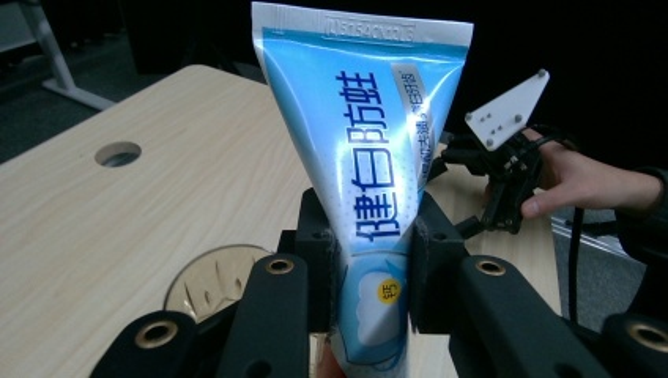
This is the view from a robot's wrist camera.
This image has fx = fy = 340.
Input: Depth to the surface at x=107, y=151, please. Answer in a sentence.
Output: I'd estimate 16.7 in.
Input: Depth to the surface at x=330, y=271, please. Answer in a sentence.
Output: I'd estimate 3.1 in.
Input: Depth to the surface at x=189, y=49, please. Answer in a sentence.
Output: I'd estimate 58.4 in.
Input: Depth to the surface at x=594, y=271, please. Answer in a sentence.
Output: I'd estimate 53.0 in.
Input: Depth to the surface at x=128, y=109, please. Answer in a sentence.
Output: I'd estimate 18.9 in.
Input: Depth to the surface at x=383, y=315, please. Answer in a sentence.
Output: I'd estimate 3.3 in.
